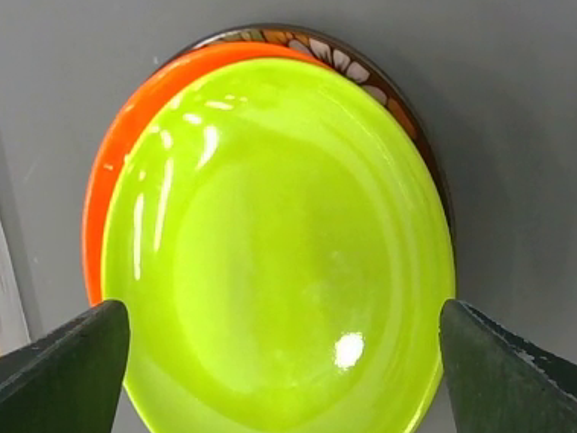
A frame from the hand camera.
How far does the surface at (535, 273) lie from the point of view of this shot? Reply in plain English.
=> Measured from the camera, the surface at (535, 273) is 19.0cm away.
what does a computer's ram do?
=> it temporarily holds the data and programs the computer is using right now.
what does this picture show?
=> it shows a stack of colorful dishes on a grey surface, with a glossy lime green plate on top and dark gripper fingers on either side.
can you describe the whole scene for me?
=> a shiny lime green plate sits on top of a bright orange one, with a dark brown flower-patterned dish peeking out underneath. they're stacked on a plain grey surface. two dark gripper fingers reach in from the lower left and right.
Looking at this photo, what's the depth of the red patterned plate located at (337, 48)? Reply in plain English.
=> From where the picture was taken, the red patterned plate located at (337, 48) is about 20.2cm away.
The orange plate located at (99, 194) or the surface at (290, 365): which one is nearer the camera? Reply in plain English.
=> When the orange plate located at (99, 194) and the surface at (290, 365) are compared by distance to the camera, the closer is the surface at (290, 365).
nearer the camera? the surface at (47, 400) or the surface at (149, 237)
Reply in plain English.
=> Checking the surface at (47, 400) against the surface at (149, 237), the one with less depth is the surface at (47, 400).
